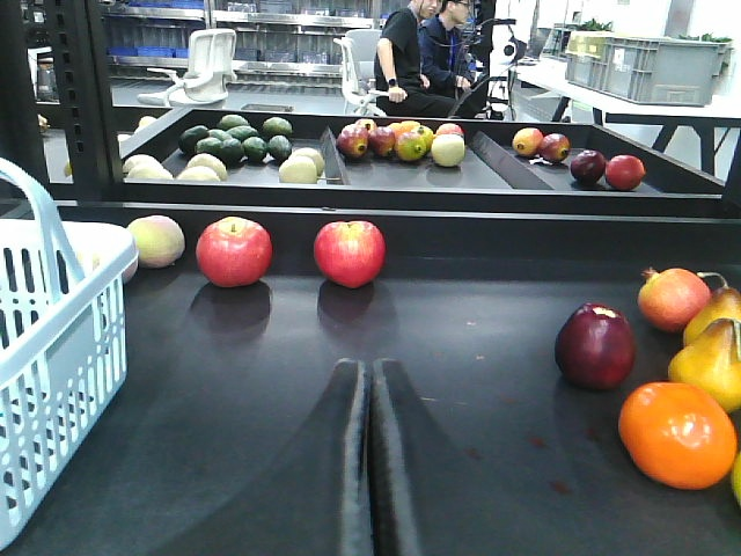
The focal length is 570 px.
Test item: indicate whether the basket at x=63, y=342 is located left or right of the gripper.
Compared with the jaws, the basket at x=63, y=342 is off to the left.

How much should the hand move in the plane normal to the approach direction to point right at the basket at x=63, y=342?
Aligning the claw with the basket at x=63, y=342 in the end effector's frame takes 220 mm to the left and 137 mm down.

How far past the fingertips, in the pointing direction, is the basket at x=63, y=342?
The forward distance from the fingertips along the approach axis to the basket at x=63, y=342 is 275 mm.

